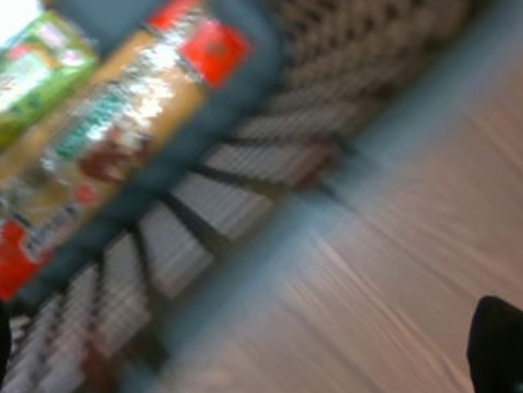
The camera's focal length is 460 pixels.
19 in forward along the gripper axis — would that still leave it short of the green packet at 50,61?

No.

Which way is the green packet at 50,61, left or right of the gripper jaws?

left

